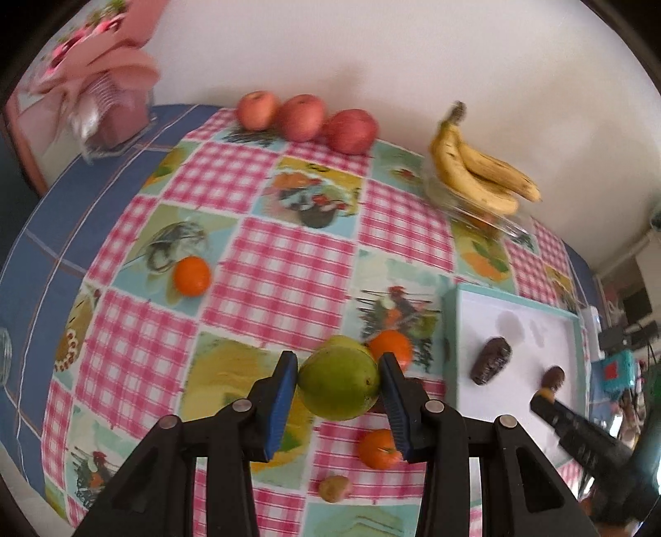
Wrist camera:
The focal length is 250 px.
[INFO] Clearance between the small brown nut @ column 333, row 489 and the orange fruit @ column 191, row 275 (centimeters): 18.0
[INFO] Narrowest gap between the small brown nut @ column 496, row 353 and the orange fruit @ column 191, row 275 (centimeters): 25.5
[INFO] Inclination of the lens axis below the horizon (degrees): 59
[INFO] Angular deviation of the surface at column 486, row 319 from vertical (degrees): 89
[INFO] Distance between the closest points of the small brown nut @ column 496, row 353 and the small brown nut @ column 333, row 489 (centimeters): 15.0
